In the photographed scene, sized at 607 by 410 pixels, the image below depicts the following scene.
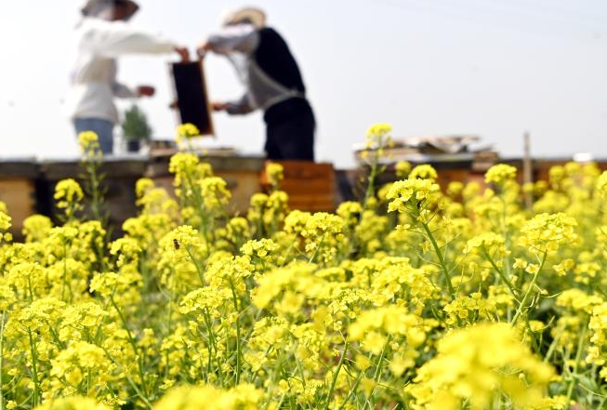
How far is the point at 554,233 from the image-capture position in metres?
1.77

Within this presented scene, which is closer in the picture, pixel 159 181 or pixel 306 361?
pixel 306 361

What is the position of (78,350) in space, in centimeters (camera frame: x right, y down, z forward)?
(-53, 34, 147)

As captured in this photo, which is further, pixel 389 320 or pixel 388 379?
pixel 388 379

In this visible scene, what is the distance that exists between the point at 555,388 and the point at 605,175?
0.85 meters

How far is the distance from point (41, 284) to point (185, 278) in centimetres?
59

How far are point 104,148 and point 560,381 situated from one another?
5.13 metres

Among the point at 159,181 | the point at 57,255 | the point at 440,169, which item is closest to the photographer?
the point at 57,255

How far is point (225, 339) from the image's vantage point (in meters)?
2.08

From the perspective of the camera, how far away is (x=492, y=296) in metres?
2.29

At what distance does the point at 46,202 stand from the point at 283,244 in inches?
106

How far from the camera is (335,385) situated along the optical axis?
1.60 m

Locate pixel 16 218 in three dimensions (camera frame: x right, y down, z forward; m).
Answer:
(-2.36, 0.11, 5.21)

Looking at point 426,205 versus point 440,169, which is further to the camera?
point 440,169

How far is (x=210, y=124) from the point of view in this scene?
667cm

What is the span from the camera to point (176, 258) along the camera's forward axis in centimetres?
236

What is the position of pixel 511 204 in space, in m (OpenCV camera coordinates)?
(1.68, 0.00, 5.14)

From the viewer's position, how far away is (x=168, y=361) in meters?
2.47

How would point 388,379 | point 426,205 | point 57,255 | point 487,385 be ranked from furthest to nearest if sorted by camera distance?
point 57,255 → point 388,379 → point 426,205 → point 487,385

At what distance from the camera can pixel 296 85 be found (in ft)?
22.8

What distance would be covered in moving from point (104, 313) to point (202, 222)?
4.68 ft

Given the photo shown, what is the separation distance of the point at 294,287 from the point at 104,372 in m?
0.68

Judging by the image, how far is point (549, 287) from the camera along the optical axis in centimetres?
400
